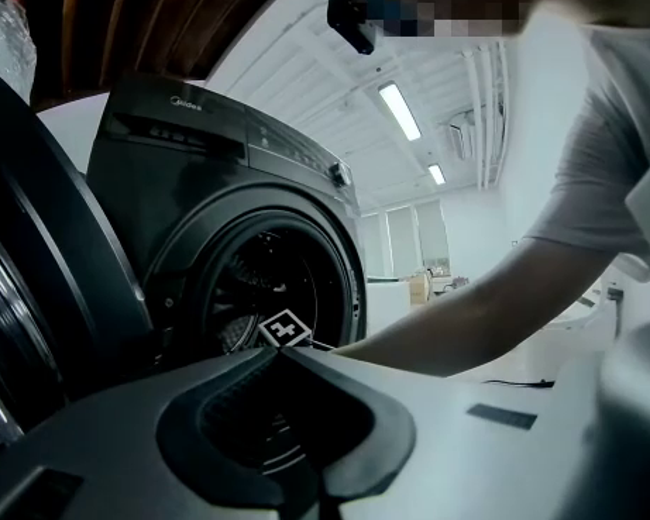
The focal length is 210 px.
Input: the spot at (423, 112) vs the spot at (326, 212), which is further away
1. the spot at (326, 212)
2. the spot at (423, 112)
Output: 2
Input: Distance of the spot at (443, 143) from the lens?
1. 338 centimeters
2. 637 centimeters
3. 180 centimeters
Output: 1
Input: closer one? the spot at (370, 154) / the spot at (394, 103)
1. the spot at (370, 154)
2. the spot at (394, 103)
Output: 2
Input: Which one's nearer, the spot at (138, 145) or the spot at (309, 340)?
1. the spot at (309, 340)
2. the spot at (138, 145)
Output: 2
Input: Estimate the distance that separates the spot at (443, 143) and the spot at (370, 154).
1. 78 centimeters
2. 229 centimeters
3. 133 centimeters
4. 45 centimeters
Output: 3
